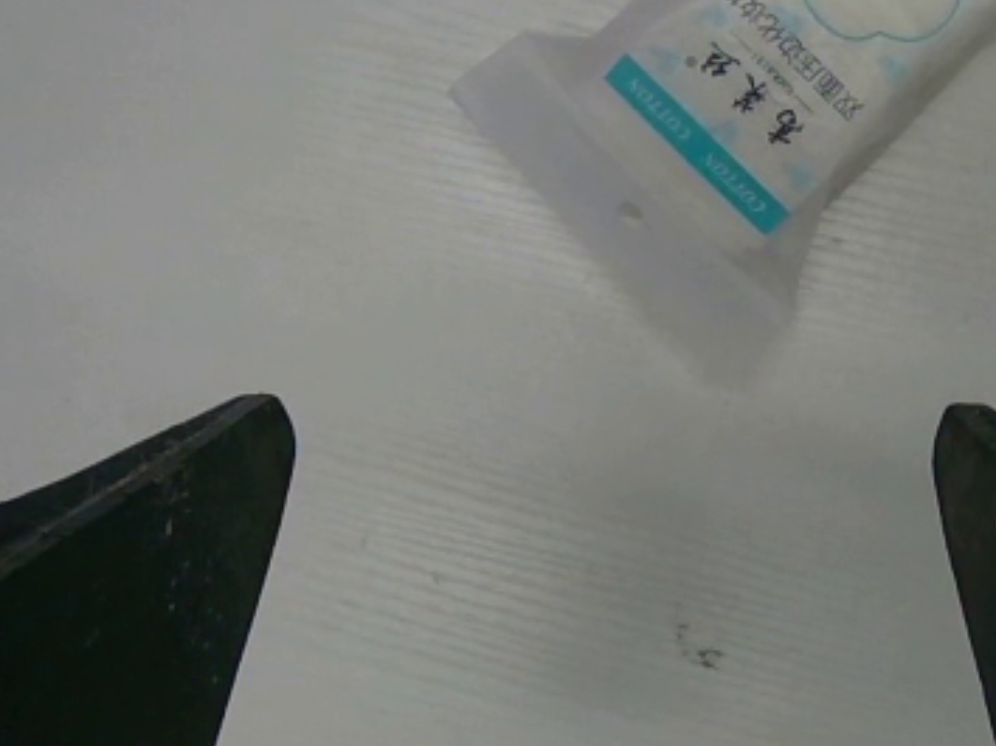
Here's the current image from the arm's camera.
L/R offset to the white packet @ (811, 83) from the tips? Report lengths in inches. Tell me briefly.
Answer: Looks like 1.8 inches to the right.
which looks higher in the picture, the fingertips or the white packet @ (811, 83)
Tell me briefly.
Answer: In the picture, the white packet @ (811, 83) appears higher than the fingertips.
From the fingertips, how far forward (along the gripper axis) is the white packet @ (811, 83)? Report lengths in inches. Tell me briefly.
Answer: About 5.6 inches along the axis.
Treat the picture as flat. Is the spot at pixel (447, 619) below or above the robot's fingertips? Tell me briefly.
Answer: The spot at pixel (447, 619) appears below the robot's fingertips in the picture.
